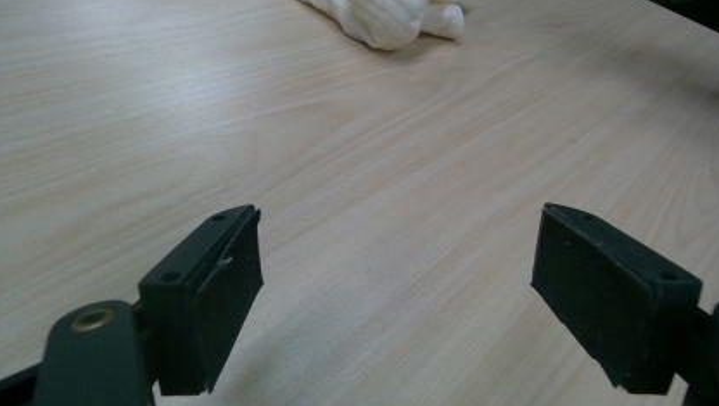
Between the surface at (x=177, y=242) and the cloth near (x=388, y=14), the one closer to the camera is the surface at (x=177, y=242).
The surface at (x=593, y=114) sits 27 centimetres from the camera.
Along the camera's viewing axis, the surface at (x=557, y=349) is 15 centimetres out.
The z-distance from the camera to the surface at (x=457, y=280) is 16 centimetres.
The z-distance from the camera to the surface at (x=602, y=38) is 36 centimetres.
Measured point to point, the surface at (x=87, y=54) and the cloth near (x=388, y=14) are 18 centimetres apart.
The estimated distance from the surface at (x=593, y=114) to the surface at (x=177, y=242) is 28 centimetres.
